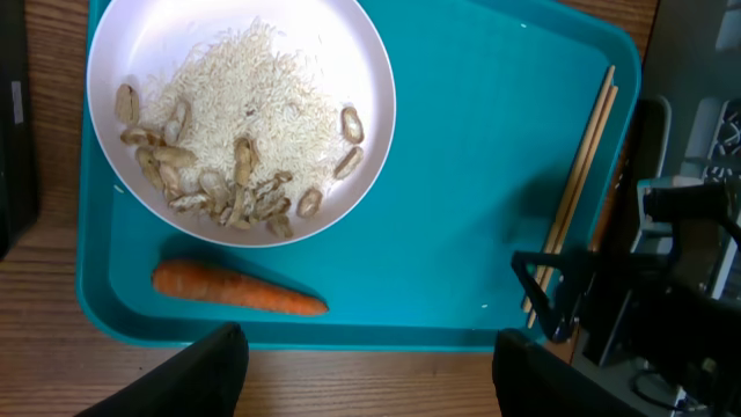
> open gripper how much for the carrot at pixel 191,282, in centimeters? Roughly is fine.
2
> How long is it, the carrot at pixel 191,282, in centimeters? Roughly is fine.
11
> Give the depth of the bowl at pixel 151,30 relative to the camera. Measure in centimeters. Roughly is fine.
22
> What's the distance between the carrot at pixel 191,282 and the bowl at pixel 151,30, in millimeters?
157
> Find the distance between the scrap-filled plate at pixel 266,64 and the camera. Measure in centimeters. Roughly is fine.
24
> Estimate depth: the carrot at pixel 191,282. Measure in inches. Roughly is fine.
10
